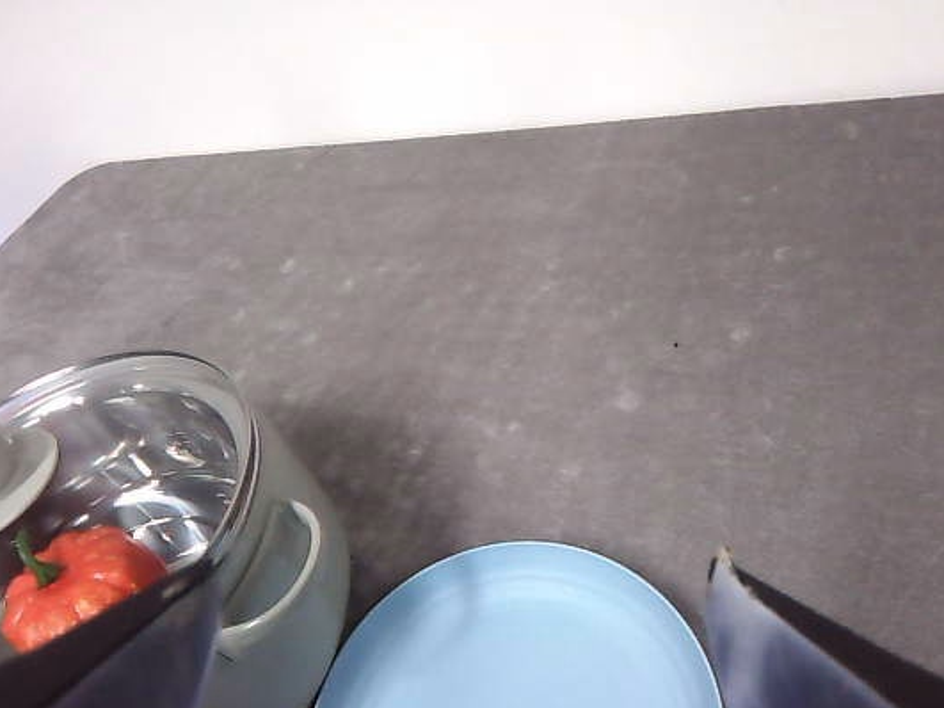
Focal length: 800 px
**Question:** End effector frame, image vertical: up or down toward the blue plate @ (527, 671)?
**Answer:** I'd say down.

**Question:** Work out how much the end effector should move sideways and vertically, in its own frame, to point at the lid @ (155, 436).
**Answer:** Move the gripper 18.2 centimeters left and 10.7 centimeters down.

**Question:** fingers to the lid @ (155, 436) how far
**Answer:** Distance is 39.0 centimeters.

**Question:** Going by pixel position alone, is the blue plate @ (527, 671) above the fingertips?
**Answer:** No.

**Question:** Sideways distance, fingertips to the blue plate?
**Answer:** Around 3.3 centimeters right.

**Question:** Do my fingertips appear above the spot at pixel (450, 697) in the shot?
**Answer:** Yes.

